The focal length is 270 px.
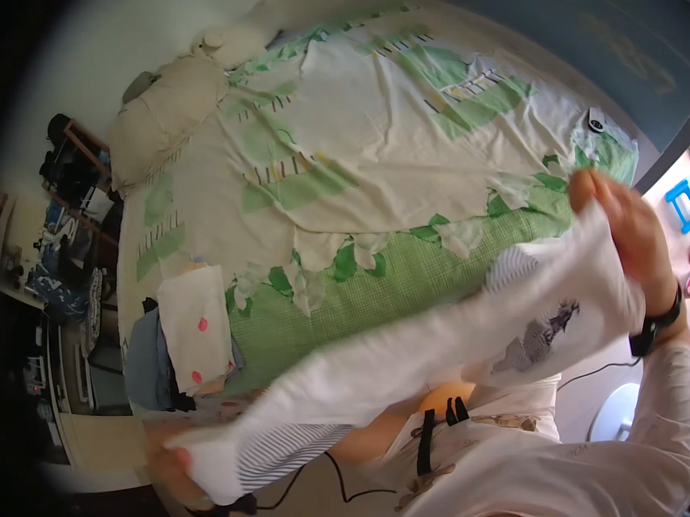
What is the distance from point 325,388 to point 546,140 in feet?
1.979

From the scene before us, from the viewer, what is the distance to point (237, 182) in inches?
25.90

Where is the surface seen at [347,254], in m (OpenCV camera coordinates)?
(0.004, -0.007, 0.485)

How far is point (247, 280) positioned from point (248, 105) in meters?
0.641

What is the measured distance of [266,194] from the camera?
608 mm

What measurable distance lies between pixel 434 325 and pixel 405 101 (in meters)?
0.629

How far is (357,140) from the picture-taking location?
22.37 inches

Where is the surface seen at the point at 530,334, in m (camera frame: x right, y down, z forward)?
(0.232, 0.099, 0.266)

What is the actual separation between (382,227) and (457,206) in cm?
14.2

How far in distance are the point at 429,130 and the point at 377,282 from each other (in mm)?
350

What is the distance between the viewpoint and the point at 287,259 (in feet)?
1.758

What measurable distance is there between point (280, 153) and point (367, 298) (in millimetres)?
441

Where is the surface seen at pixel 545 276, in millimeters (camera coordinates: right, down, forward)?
(80, 8, 84)

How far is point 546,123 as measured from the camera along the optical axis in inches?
16.06

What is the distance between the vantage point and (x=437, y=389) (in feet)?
2.387

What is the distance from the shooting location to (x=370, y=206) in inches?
19.72

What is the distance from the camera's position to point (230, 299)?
1.803ft

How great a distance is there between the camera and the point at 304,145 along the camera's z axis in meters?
0.623
